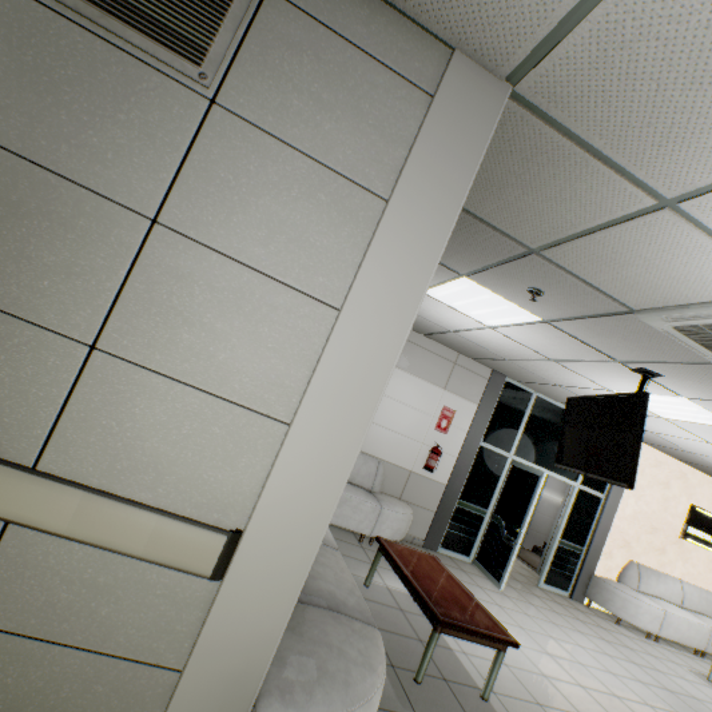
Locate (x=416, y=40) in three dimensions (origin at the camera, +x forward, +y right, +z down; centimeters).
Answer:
(177, 25, -128)

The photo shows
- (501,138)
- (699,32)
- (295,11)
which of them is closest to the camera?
(699,32)

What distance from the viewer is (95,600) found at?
1473 mm

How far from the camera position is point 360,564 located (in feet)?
17.1

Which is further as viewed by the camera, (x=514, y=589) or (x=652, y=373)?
(x=514, y=589)

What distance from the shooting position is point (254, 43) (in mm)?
1609

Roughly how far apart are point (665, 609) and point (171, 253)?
9.82 m

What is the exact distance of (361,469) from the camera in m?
6.66

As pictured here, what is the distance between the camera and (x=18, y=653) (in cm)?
141

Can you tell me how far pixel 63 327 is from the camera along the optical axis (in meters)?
1.45

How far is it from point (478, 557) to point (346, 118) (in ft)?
24.9

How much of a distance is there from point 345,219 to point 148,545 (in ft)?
4.56

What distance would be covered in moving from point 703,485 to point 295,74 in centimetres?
1099

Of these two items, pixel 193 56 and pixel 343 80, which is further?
pixel 343 80

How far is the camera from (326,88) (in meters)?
1.68

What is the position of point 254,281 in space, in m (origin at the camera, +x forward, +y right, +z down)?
(1.61, -0.38, -0.28)

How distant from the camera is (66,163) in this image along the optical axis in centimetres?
145

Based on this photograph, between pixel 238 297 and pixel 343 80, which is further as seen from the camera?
pixel 343 80

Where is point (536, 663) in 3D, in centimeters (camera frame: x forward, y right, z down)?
(450, 194, 330)

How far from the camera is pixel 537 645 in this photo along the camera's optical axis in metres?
4.99

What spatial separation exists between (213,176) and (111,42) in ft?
1.74

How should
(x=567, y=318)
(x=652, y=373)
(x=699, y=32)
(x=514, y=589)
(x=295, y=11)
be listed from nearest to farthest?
(x=699, y=32) < (x=295, y=11) < (x=567, y=318) < (x=652, y=373) < (x=514, y=589)

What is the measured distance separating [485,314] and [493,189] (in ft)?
7.93
